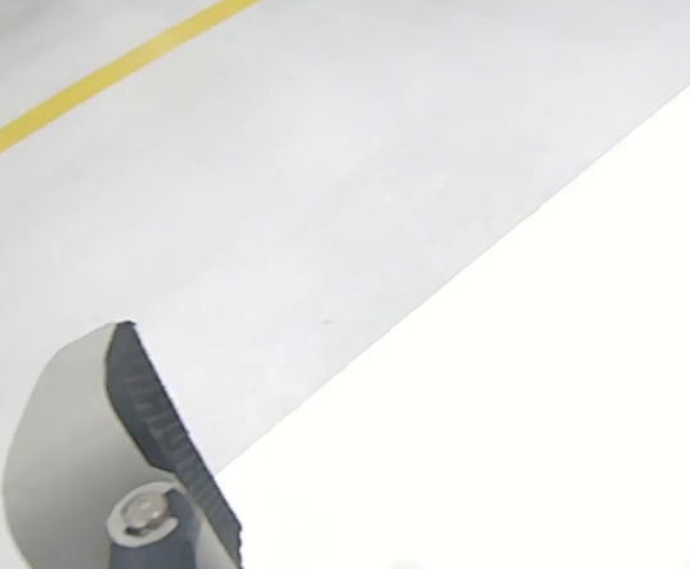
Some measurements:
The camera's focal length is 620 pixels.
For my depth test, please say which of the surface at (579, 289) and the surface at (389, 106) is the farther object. The surface at (389, 106)
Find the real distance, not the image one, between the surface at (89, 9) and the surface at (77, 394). 2233 millimetres
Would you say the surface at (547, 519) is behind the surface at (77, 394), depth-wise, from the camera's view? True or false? True
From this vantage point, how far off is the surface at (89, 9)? 2067 millimetres
